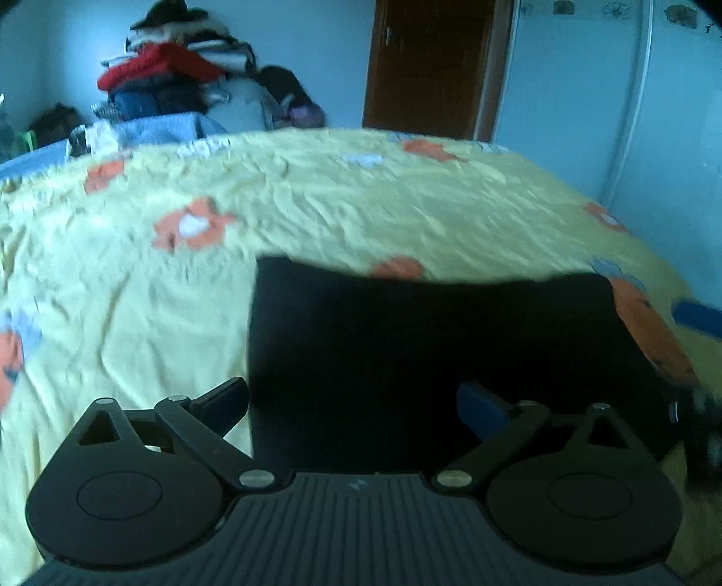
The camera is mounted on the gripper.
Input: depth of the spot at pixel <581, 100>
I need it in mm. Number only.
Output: 746
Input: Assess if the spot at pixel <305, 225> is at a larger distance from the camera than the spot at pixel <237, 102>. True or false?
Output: False
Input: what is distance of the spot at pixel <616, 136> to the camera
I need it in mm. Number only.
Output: 648
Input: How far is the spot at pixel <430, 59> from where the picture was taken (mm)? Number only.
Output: 1916
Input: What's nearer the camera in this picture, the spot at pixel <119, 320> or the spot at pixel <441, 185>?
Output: spot at pixel <119, 320>
